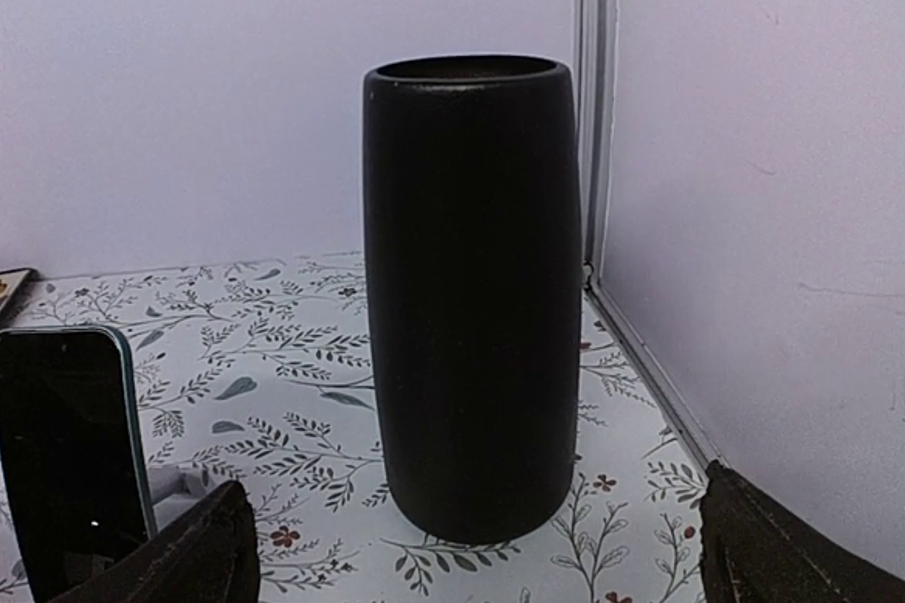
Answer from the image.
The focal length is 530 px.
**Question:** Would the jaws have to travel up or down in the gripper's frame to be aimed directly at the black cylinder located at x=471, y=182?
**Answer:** Up.

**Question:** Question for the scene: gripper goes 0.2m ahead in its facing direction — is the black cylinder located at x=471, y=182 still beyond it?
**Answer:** No.

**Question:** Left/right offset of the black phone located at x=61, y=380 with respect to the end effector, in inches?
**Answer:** Left: 6.0in.

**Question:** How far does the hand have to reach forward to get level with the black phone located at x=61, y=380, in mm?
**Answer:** ~52mm.

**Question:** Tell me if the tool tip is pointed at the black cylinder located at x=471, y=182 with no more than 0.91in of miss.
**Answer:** No.

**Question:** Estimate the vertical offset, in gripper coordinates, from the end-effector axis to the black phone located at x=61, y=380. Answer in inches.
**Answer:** Down: 0.9in.

